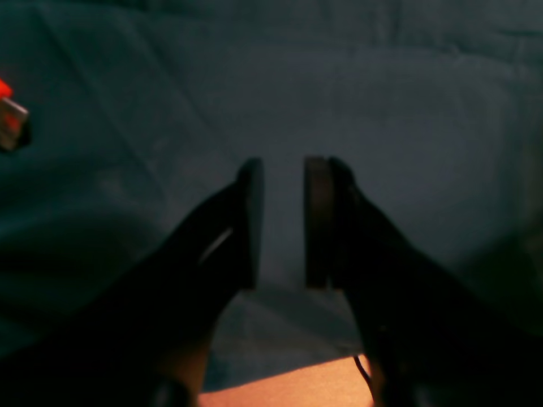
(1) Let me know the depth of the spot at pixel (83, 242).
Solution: 16.2 cm
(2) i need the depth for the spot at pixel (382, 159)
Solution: 16.6 cm
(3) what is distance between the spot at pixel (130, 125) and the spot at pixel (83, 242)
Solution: 6.4 cm
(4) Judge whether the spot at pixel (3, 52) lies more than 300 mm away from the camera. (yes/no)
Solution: No
